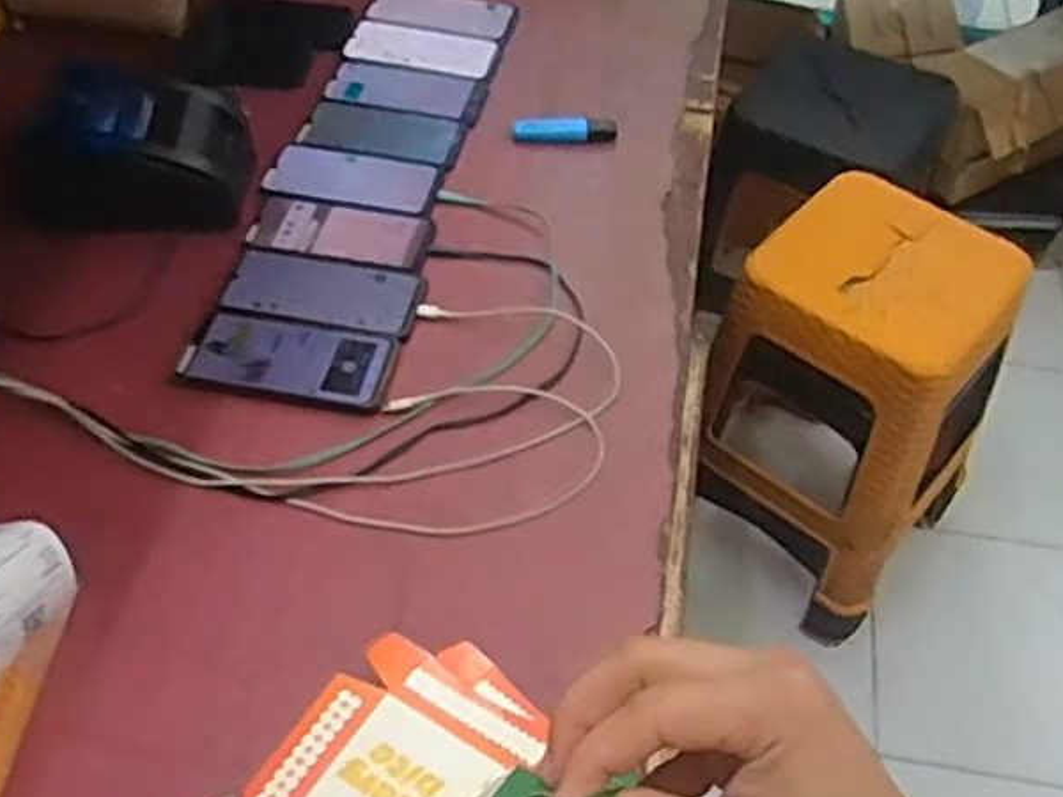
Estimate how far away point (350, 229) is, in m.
0.94
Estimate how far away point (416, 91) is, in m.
1.08
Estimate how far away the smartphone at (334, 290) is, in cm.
90.1
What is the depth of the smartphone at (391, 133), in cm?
104.3
